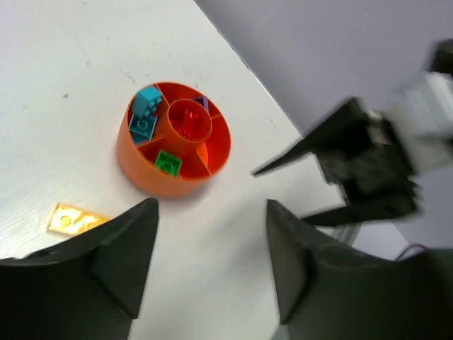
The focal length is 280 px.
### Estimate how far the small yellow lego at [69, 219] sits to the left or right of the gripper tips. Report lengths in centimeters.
18.5 centimeters to the left

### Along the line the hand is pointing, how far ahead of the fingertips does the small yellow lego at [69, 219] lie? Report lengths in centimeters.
9.0 centimeters

